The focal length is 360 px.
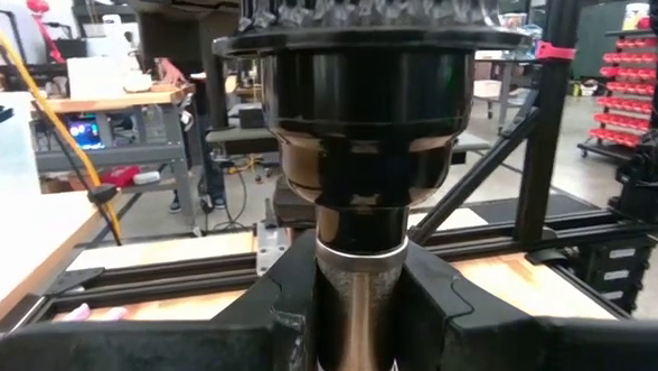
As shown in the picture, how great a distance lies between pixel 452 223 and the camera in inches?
21.73

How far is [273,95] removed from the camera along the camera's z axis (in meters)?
0.07

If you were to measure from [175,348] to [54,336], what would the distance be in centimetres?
1.1

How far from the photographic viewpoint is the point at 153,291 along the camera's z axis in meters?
0.42

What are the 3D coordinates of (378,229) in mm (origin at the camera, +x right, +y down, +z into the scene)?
(10, 9, 74)

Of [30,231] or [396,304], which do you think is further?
[30,231]

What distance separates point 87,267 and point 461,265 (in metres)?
0.49

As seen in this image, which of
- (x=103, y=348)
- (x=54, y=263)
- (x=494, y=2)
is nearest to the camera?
(x=103, y=348)

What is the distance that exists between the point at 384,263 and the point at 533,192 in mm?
502

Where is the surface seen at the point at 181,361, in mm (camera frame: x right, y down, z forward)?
(-15, 17, 36)

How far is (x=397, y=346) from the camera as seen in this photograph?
84mm

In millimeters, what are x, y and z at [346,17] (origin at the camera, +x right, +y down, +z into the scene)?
(3, -27, 58)

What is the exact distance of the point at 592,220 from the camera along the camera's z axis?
543 mm

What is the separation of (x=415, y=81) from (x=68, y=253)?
60.0cm

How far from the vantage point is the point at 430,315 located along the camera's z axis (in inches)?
2.62

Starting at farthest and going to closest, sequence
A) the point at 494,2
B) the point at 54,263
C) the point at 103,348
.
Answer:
the point at 54,263 → the point at 494,2 → the point at 103,348

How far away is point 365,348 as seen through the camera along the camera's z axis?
0.08 m

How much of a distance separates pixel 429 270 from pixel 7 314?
1.677 ft

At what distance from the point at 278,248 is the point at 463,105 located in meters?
0.44

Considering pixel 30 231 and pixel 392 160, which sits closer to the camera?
pixel 392 160

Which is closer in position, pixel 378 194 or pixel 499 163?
pixel 378 194

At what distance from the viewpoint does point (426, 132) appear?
63mm

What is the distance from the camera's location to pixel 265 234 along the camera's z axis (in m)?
0.52
